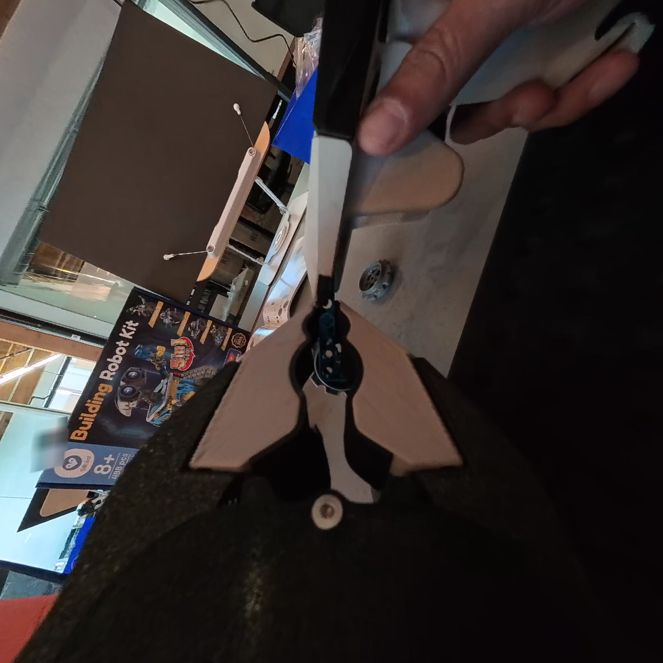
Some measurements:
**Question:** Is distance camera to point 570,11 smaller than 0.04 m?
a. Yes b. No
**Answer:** b

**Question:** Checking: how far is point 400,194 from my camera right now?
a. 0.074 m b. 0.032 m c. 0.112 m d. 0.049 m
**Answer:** c

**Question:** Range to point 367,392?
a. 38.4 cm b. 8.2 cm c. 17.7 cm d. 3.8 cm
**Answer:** b

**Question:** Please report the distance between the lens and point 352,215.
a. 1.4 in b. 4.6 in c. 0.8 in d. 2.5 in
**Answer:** b

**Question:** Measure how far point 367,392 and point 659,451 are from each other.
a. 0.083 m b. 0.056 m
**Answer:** a

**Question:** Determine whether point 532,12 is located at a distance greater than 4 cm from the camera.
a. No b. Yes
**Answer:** b

